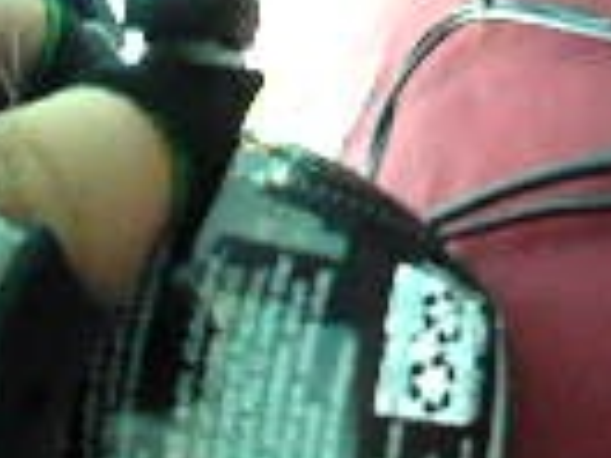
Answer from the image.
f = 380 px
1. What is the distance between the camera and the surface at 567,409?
Estimated at 5.4 cm.
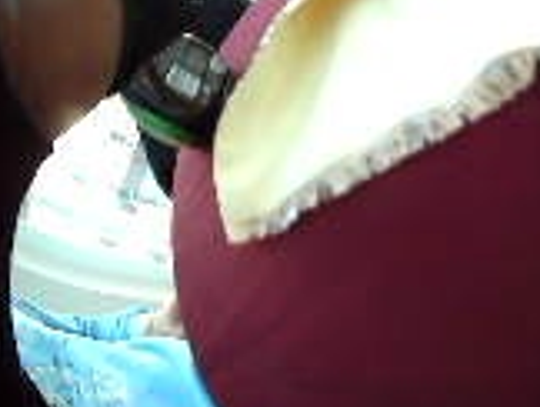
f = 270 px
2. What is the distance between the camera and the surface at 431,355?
Estimated at 9.0 cm.
